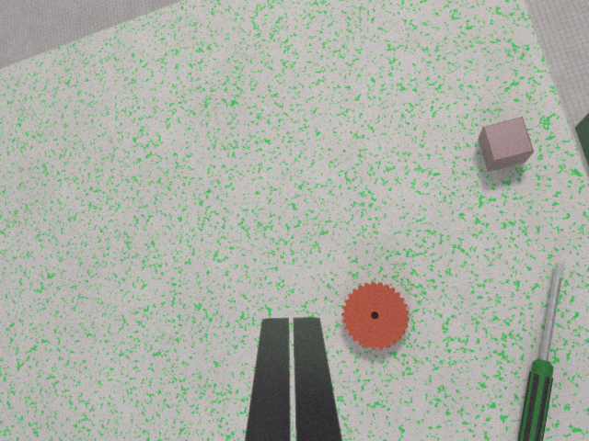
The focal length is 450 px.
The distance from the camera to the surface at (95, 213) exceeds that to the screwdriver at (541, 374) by 123 mm.
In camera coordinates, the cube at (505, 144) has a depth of 310 mm.
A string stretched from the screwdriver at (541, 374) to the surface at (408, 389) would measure 88 mm.
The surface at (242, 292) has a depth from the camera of 367 mm.
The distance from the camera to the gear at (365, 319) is 323 mm.
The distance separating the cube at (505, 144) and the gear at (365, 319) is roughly 156 mm.
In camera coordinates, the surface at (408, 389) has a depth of 324 mm.
